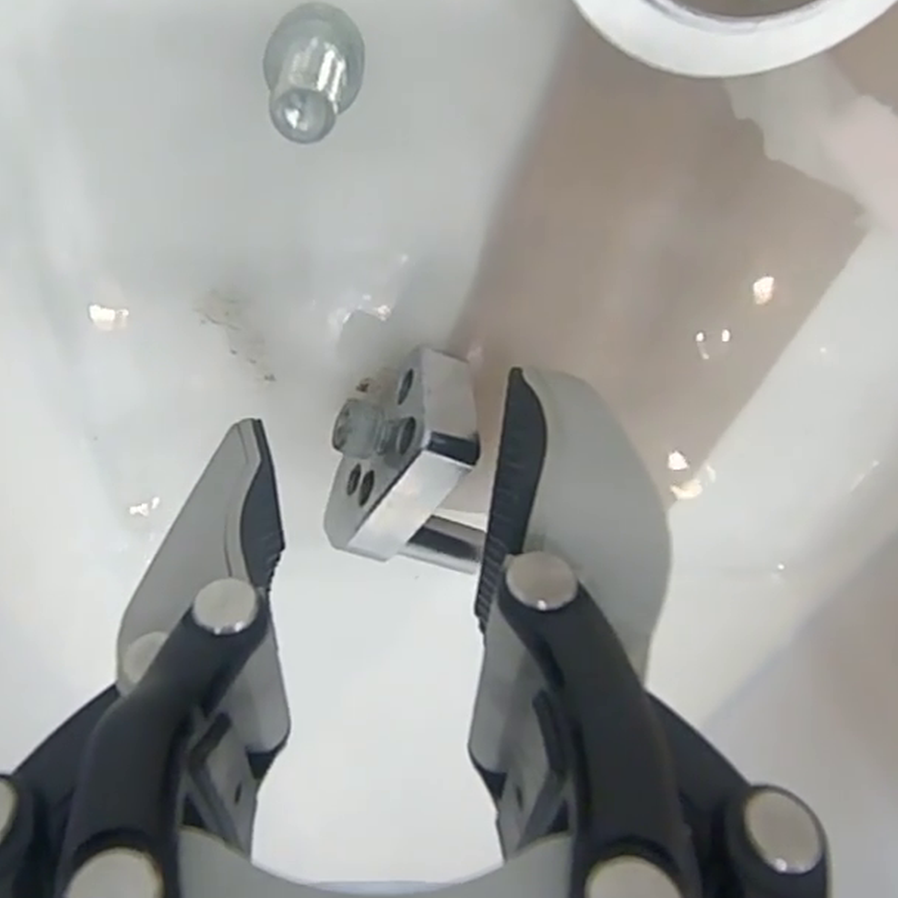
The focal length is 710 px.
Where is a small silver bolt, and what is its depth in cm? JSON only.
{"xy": [312, 74], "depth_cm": 8.9}
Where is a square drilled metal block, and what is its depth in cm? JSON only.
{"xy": [400, 468], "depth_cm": 11.6}
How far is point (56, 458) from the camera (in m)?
0.147
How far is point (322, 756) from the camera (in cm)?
26.7
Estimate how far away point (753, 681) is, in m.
0.220
